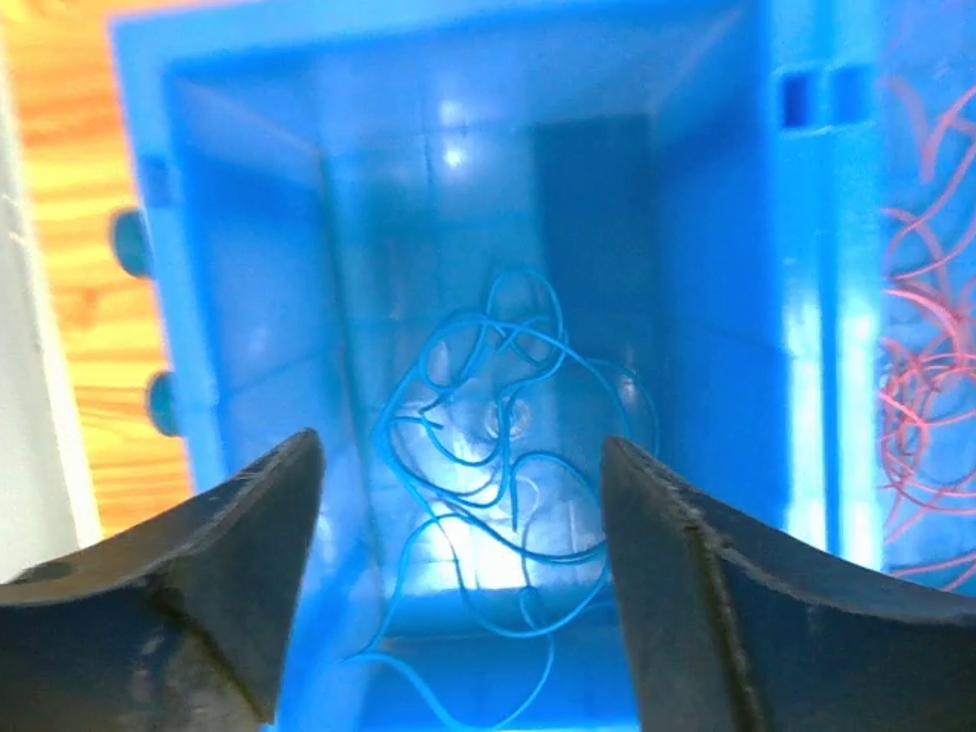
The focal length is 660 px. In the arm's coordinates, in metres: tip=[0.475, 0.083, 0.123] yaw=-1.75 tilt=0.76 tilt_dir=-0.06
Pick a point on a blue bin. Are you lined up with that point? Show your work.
Blue bin: pixel (639, 151)
Going straight down, the gripper lands at: (490, 377)
Error right in the image ≈ 0.054 m
Error up in the image ≈ 0.086 m
Image right, in the arm's axes = (cos(yaw), sin(yaw)) = (cos(-1.75), sin(-1.75)) = (-0.178, -0.984)
Image up, in the arm's axes = (-sin(yaw), cos(yaw)) = (0.984, -0.178)
Move = error right × image right + error up × image up = 0.054 × (-0.178, -0.984) + 0.086 × (0.984, -0.178) = (0.075, -0.068) m
Goal = tip + move = (0.475, 0.083) + (0.075, -0.068) = (0.550, 0.015) m
Distance to move = √(0.075² + (-0.068)²) = 0.101 m
Lined up (within 0.02 m)? 0.101 ≥ 0.02, so no
